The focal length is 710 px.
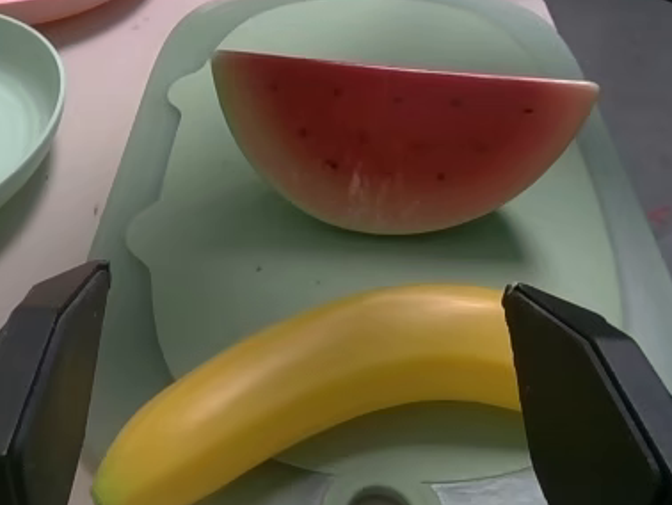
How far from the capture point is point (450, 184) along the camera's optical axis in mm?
257

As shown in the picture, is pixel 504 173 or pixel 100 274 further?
pixel 504 173

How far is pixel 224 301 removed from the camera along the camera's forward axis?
25.3 centimetres

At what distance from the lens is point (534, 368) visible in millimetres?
118

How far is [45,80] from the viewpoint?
1.066ft

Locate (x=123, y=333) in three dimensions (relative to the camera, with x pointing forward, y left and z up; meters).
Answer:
(0.243, 0.076, -0.029)

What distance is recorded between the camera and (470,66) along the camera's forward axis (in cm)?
36.4

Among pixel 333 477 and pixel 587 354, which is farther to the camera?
pixel 333 477

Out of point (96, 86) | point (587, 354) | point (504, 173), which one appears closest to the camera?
point (587, 354)

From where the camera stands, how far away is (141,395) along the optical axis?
0.225 meters

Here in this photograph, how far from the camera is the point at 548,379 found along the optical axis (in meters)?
0.113

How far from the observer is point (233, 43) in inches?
14.85

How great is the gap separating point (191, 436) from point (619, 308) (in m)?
0.161

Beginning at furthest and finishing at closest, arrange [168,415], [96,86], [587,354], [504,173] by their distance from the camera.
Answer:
[96,86] > [504,173] > [168,415] > [587,354]

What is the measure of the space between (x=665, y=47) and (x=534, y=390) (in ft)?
6.692

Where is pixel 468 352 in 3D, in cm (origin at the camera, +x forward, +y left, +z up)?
(20.8, -3.7, -2.9)

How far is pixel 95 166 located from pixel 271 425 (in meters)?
0.172

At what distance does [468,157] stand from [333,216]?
0.053 meters

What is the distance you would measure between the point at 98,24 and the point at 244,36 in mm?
87

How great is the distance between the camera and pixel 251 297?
0.255 m

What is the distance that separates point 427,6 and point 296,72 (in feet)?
0.630

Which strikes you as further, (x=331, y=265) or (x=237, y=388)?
(x=331, y=265)

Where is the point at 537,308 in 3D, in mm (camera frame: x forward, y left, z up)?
(118, -32, -9)
